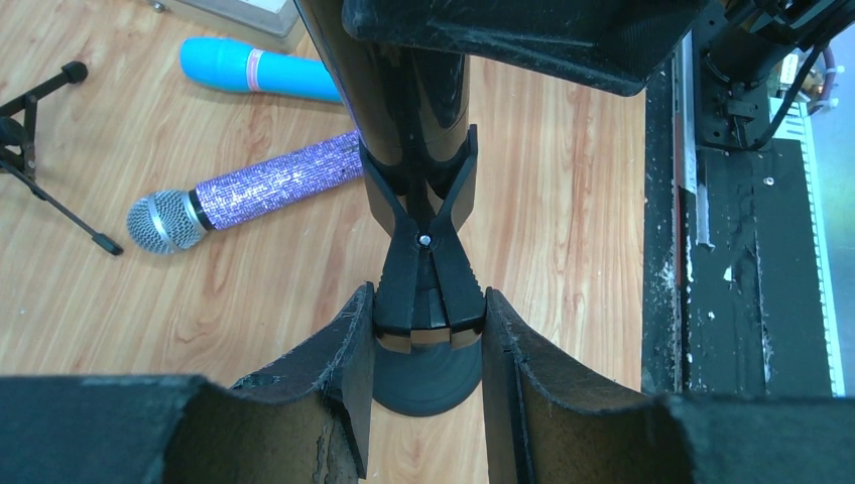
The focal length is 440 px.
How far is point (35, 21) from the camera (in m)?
0.428
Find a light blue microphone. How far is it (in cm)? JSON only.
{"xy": [230, 66], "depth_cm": 38.3}
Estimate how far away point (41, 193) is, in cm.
33.7
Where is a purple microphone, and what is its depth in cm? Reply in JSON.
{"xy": [173, 216], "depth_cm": 32.9}
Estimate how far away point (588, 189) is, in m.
0.406
